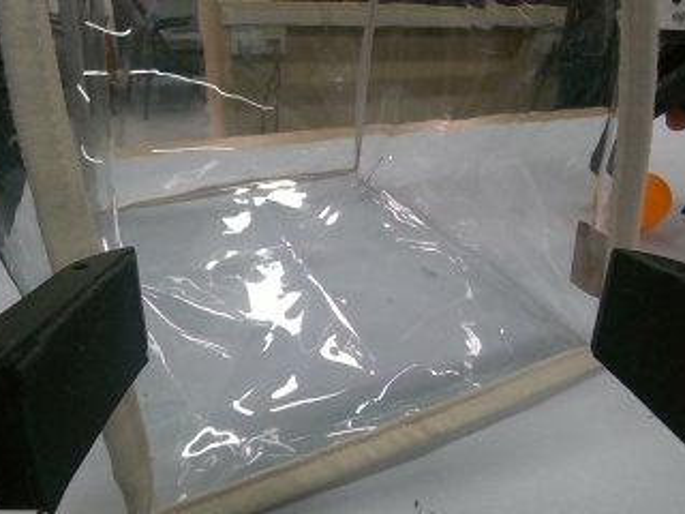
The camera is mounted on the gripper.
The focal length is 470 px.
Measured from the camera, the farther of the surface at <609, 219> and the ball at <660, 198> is the ball at <660, 198>.
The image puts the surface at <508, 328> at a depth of 0.24 meters.
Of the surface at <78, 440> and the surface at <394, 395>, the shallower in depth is the surface at <78, 440>.
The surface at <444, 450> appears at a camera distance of 0.17 meters.
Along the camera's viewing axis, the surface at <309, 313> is 0.24 meters out.
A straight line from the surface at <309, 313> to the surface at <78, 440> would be 0.17 meters long.
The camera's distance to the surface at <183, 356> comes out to 0.20 meters.
